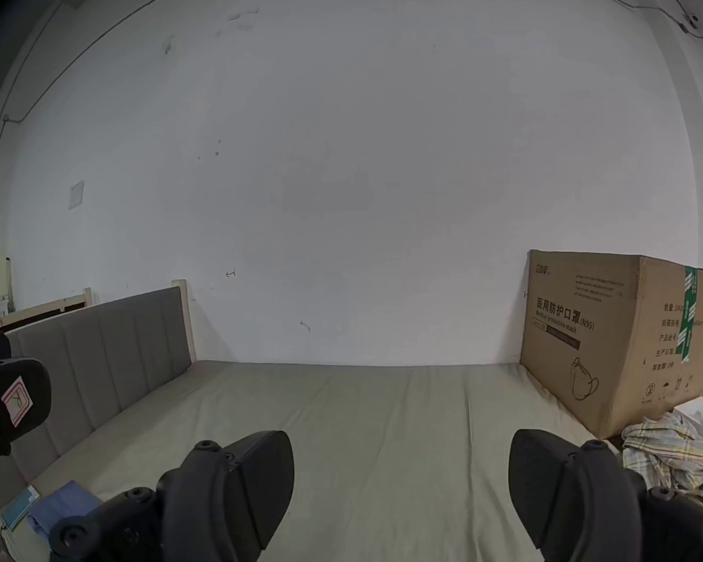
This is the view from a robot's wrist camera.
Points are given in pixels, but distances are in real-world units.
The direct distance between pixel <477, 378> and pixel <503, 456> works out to 45.4 centimeters.
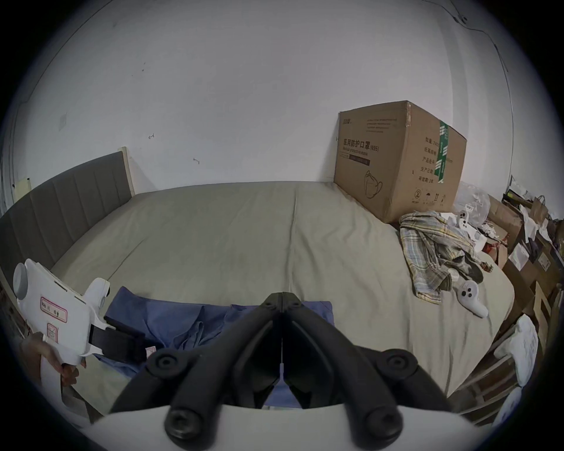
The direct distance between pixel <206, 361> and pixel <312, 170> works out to 113.1 centimeters.
